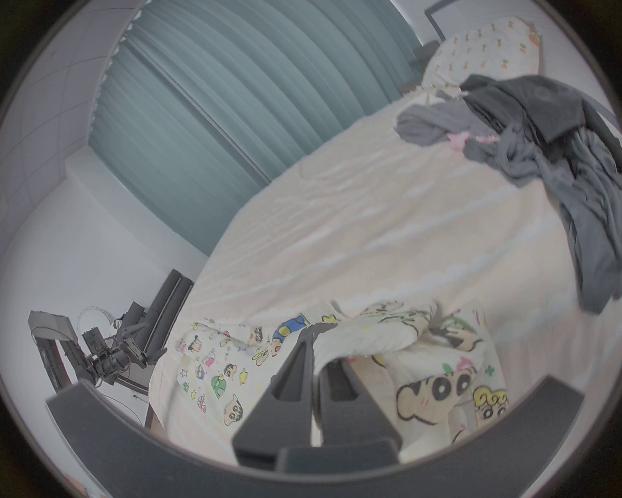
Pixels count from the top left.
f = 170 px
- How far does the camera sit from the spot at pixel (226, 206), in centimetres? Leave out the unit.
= 168.1
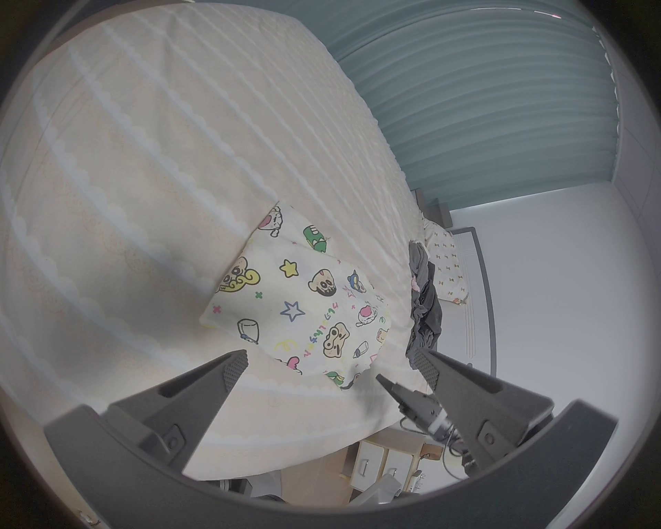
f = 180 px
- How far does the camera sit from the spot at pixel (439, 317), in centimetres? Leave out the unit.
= 76.5
